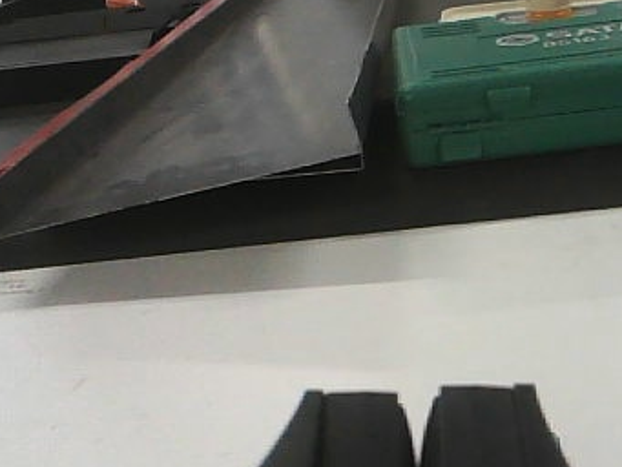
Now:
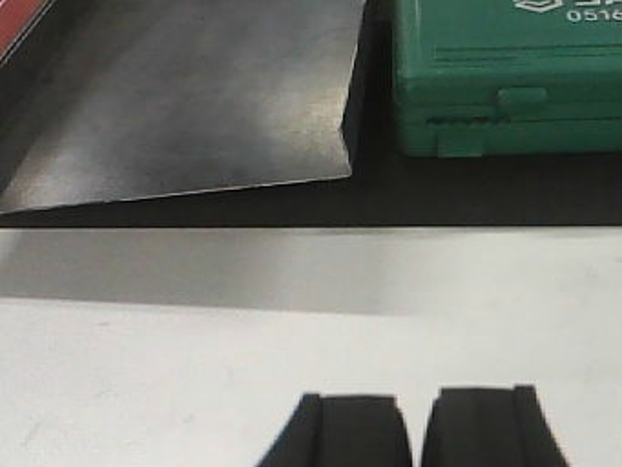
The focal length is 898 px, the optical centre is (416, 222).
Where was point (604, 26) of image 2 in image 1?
[576, 46]
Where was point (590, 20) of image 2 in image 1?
[564, 45]
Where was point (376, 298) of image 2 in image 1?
[393, 272]
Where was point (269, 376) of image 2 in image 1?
[296, 328]
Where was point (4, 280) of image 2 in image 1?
[53, 295]
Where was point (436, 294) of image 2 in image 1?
[449, 264]
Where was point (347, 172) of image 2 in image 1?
[358, 148]
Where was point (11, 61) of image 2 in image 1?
[62, 134]
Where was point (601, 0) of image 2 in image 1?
[572, 34]
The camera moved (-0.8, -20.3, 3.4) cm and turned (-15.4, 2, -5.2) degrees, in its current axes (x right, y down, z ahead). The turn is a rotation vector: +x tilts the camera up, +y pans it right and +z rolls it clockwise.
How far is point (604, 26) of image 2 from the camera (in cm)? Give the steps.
In image 1: (576, 46)
Lens distortion: small
With the camera's turn undone = (576, 46) rotated by (15.4, -2, 5.2) degrees = (585, -207)
Shift in y = -207 − 26 = -233 px
Pixels from centre = -207 − 222 = -429 px
Depth = (focal length × move down − pixels from centre × move ahead) ÷ shift = (898 × (-20.3) − (-429) × 3.4) ÷ (-233) = (-18229.4 − (-1458.6)) ÷ (-233) = -16770.8 ÷ (-233) = 72.0 cm
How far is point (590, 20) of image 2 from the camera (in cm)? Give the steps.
In image 1: (564, 45)
Lens distortion: small
With the camera's turn undone = (564, 45) rotated by (15.4, -2, 5.2) degrees = (573, -210)
Shift in y = -210 − 20 = -230 px
Pixels from centre = -210 − 222 = -432 px
Depth = (focal length × move down − pixels from centre × move ahead) ÷ shift = (898 × (-20.3) − (-432) × 3.4) ÷ (-230) = (-18229.4 − (-1468.8)) ÷ (-230) = -16760.6 ÷ (-230) = 72.9 cm
